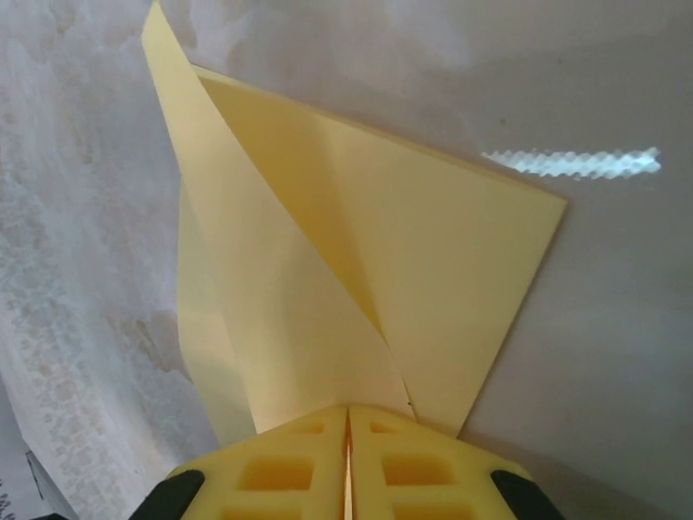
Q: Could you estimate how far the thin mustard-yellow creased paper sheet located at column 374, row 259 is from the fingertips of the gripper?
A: 1.5 inches
